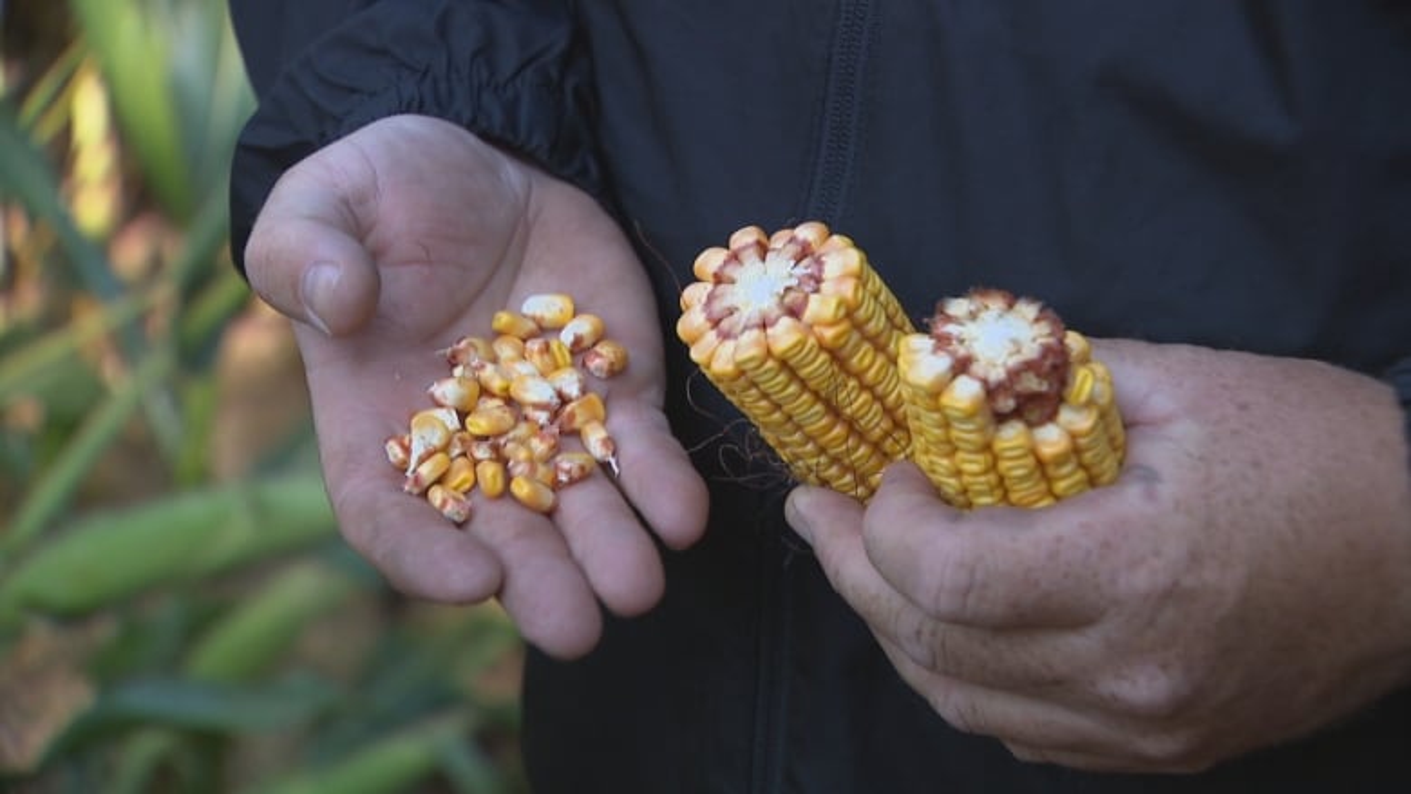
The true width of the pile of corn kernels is 7.3 cm.
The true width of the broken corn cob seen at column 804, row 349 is 5.0 cm.
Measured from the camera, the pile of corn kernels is 67.6 cm away.
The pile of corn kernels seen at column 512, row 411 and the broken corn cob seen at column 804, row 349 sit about 14.2 cm from each other.
